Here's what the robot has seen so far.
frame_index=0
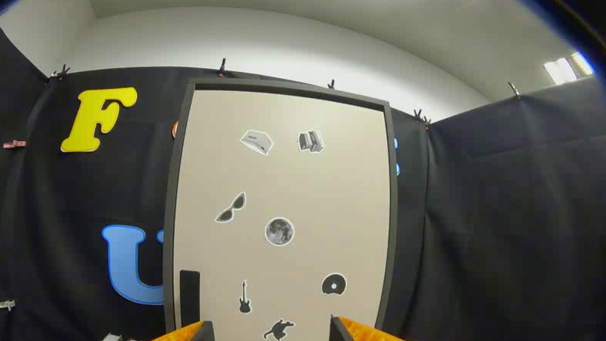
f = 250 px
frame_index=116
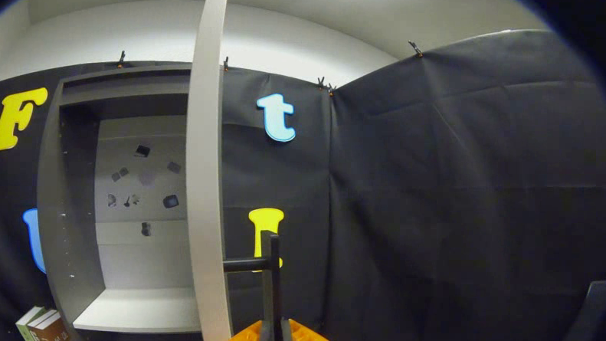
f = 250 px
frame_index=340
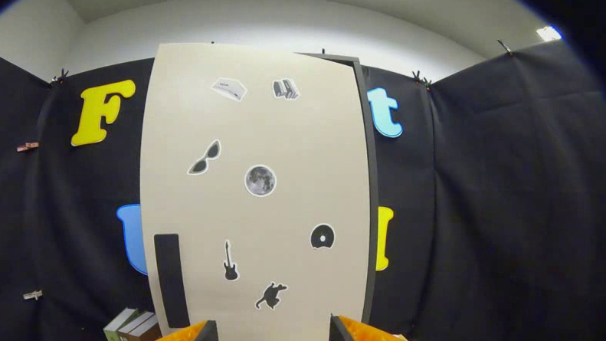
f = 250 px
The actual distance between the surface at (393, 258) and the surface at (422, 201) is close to 37 cm.
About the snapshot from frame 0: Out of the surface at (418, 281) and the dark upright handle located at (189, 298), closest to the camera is the dark upright handle located at (189, 298).
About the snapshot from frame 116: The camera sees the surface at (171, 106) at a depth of 56 cm.
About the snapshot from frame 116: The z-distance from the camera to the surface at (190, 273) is 63 cm.
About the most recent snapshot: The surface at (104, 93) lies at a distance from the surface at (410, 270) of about 173 cm.
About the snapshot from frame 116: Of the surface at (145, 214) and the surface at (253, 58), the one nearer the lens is the surface at (145, 214).
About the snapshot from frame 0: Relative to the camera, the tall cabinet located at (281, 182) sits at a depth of 37 cm.
